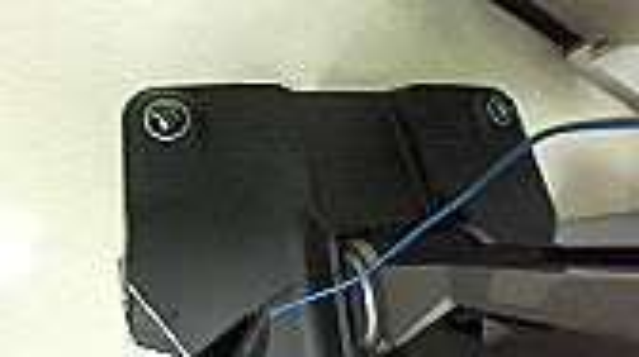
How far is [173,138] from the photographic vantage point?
1.393 feet

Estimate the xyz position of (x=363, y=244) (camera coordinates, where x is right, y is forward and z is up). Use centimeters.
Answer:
(4.8, 37.7, -7.3)

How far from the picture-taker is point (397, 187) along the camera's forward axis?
527 millimetres

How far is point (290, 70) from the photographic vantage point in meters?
0.803

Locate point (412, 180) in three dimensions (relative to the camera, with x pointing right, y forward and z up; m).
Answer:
(0.146, 0.540, -0.004)

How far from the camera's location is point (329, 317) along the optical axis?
38.7cm

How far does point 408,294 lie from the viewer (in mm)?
318

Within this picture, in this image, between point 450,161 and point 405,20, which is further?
point 405,20

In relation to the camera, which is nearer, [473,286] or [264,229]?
[473,286]

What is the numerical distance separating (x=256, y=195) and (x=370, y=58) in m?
0.587

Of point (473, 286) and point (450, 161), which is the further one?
point (450, 161)

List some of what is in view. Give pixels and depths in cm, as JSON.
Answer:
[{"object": "pale floor", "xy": [77, 58], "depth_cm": 65.0}]

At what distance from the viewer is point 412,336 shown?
1.050 feet

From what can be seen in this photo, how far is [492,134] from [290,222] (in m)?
0.385

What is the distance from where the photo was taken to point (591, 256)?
0.707ft

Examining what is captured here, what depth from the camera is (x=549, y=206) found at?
58.3 cm

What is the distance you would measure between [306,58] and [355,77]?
12.9cm

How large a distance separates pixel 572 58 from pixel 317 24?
833 mm
